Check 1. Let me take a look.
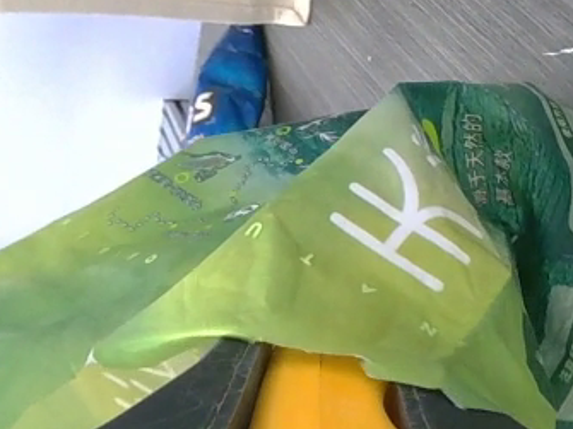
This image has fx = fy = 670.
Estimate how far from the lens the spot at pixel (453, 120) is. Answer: 18.5 cm
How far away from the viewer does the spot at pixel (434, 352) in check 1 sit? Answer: 11.3 cm
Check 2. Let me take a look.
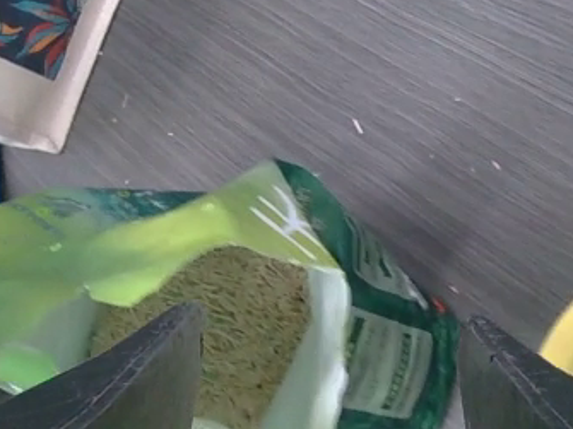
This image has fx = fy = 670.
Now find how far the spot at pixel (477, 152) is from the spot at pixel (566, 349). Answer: 15.7 cm
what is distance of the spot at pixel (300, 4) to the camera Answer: 46.7 cm
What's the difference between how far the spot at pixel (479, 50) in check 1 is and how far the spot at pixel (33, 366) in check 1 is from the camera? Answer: 17.1 cm
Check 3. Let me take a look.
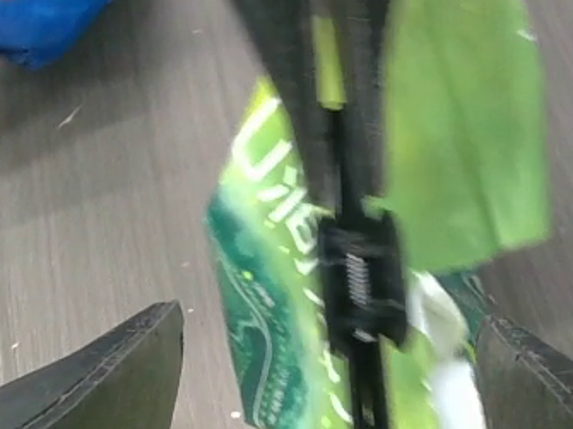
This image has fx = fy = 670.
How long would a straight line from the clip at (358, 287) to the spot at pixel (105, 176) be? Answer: 39.4 cm
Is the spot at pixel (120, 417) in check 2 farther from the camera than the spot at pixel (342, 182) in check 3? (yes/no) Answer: no
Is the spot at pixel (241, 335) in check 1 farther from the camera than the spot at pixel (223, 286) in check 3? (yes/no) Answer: no
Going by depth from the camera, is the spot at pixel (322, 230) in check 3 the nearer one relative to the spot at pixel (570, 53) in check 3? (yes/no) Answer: yes
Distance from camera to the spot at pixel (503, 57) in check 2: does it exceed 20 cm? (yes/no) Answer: yes
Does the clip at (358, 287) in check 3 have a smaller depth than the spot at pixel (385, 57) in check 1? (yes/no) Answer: yes
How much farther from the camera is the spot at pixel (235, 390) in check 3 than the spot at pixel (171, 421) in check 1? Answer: 36.2 cm
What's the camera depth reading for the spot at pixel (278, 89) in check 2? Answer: 46.3 cm
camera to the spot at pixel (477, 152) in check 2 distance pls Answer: 37.4 cm
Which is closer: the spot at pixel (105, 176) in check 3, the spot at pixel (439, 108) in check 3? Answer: the spot at pixel (439, 108) in check 3
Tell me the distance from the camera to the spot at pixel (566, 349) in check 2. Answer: 24.3 cm
